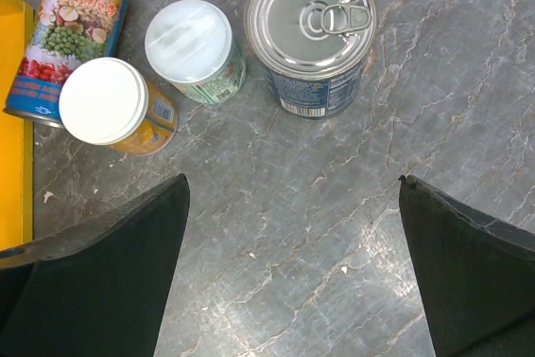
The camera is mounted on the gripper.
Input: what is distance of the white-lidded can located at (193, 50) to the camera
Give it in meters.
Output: 0.277 meters or so.
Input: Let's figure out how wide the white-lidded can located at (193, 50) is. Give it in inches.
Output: It's about 2.5 inches across.
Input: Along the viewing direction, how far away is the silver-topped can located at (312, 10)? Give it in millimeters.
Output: It's roughly 235 millimeters from the lens.
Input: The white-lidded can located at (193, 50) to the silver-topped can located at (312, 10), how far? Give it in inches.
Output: It's about 3.9 inches.
